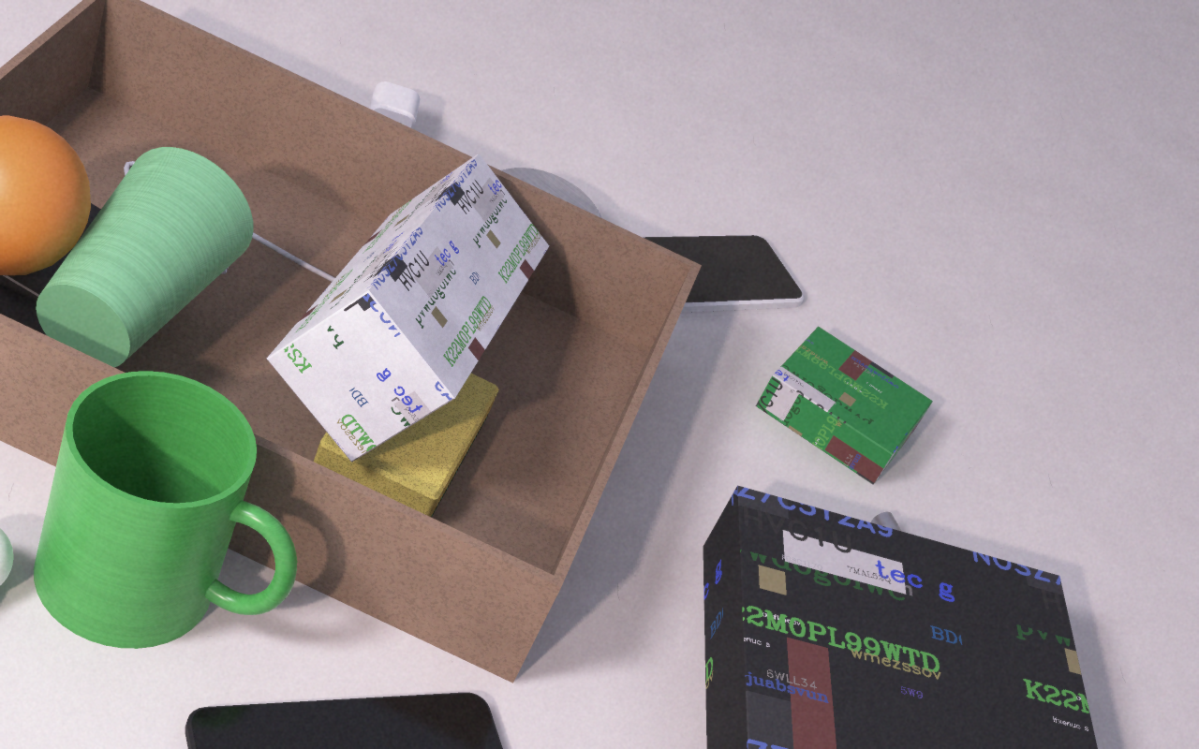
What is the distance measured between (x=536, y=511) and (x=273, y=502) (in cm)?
17.2

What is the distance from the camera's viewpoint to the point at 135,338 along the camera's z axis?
3.021 feet

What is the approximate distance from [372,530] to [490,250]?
20.5 centimetres

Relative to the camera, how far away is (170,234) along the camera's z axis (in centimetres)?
94.2

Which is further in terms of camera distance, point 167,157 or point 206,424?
point 167,157

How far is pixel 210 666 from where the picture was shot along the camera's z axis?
2.852ft

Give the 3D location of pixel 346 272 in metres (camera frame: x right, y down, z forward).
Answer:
(-0.139, -0.056, 1.010)

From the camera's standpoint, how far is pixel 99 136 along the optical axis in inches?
44.25

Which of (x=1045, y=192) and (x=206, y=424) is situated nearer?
(x=206, y=424)

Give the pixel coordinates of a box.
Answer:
[844,403]

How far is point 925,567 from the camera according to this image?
1.015 meters

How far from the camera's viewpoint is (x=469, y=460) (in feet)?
3.371

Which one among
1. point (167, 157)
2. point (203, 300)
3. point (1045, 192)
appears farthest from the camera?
point (1045, 192)

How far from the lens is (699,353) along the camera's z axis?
1.176 meters

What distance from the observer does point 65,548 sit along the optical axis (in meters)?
0.831

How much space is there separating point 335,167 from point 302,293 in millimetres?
100

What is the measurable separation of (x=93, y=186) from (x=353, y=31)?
289 mm

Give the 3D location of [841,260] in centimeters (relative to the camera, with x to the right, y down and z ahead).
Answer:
(17.2, -8.1, 131.2)
